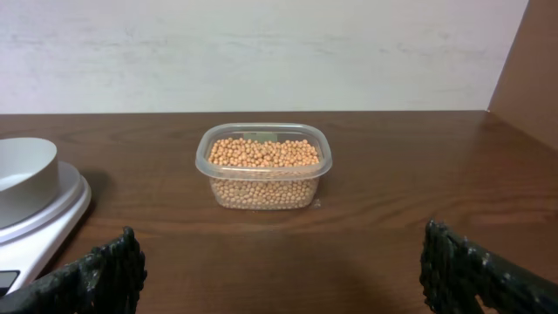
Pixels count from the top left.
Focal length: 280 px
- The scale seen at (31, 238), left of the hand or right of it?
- I'd say left.
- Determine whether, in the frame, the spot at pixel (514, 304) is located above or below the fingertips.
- In the frame, the spot at pixel (514, 304) is below the fingertips.
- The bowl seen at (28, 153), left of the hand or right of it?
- I'd say left.
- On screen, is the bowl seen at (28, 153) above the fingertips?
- Yes.
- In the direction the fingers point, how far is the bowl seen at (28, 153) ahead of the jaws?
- Close to 22.2 cm.
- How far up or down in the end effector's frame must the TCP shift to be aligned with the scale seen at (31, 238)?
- It's 11.8 cm down in the gripper's frame.
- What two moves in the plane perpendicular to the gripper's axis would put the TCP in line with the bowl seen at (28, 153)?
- It's 28.9 cm left and 6.1 cm down.
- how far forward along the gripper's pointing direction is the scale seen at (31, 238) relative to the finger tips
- 14.4 cm in the pointing direction.
